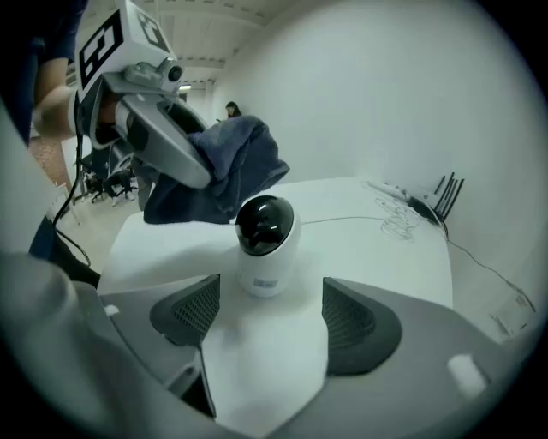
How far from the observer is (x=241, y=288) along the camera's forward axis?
15.7 cm

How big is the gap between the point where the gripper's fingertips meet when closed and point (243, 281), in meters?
0.046

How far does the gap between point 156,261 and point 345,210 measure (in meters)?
0.470

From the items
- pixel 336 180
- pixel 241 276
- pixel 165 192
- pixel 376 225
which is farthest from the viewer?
pixel 336 180

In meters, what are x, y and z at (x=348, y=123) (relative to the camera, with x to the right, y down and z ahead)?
(0.546, -0.649, 0.733)

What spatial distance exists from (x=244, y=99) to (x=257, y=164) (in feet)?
7.935

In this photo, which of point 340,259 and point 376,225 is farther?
point 376,225

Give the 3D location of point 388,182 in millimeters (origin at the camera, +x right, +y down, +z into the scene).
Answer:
(745, -210, 656)

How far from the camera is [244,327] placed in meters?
0.115

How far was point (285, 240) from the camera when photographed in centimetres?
10.8

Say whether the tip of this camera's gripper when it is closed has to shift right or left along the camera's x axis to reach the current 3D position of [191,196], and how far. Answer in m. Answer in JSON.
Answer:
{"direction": "left", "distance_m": 0.075}

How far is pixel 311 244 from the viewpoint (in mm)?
235

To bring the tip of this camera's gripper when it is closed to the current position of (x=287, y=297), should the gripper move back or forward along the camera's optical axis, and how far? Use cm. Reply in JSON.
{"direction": "forward", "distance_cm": 4.3}

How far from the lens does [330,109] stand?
0.788 metres

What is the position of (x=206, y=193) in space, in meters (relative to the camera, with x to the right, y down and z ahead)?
(-0.066, -0.022, 0.122)

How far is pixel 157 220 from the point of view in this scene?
11.5cm

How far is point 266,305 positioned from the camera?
0.140 metres

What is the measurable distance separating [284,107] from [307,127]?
411 mm

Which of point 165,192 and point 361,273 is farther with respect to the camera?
point 361,273

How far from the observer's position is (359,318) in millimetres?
36

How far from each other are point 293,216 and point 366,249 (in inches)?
8.58

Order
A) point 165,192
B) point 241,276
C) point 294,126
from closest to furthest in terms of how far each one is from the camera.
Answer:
point 165,192 → point 241,276 → point 294,126

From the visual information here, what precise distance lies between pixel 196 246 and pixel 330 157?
1092mm

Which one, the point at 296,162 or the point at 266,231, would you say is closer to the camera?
the point at 266,231

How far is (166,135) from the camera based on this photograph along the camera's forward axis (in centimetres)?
8.3

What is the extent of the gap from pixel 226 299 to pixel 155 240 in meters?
0.203

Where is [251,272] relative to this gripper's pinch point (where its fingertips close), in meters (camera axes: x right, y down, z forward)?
(-0.014, 0.004, 0.015)
